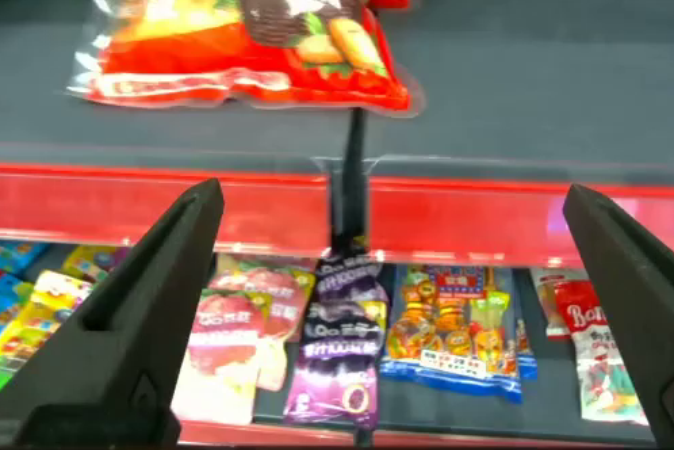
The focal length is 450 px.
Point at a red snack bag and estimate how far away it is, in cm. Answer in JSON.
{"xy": [249, 46], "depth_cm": 20.5}
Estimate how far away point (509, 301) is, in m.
0.479
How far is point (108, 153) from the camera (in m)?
0.180
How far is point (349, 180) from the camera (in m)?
0.189
